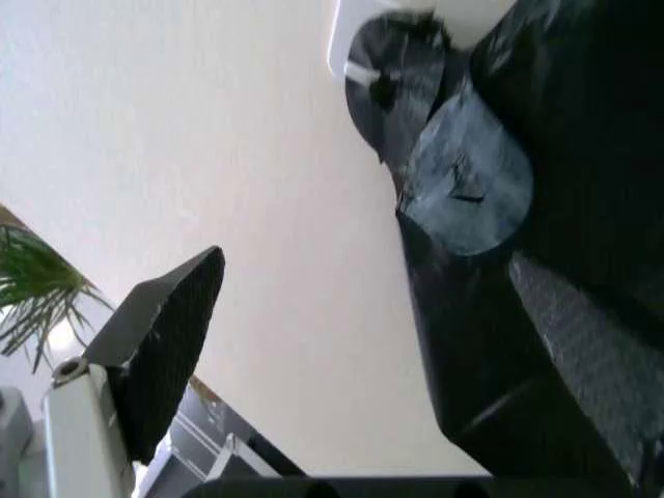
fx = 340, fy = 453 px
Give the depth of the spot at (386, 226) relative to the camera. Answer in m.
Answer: About 0.292 m.
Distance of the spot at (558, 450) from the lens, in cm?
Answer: About 22.8 cm.
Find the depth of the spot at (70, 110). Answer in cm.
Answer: About 44.3 cm.
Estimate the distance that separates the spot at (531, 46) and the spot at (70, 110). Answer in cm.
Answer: About 52.7 cm.
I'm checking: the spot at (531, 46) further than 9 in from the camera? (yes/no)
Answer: No.
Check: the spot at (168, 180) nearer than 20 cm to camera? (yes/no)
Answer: No.
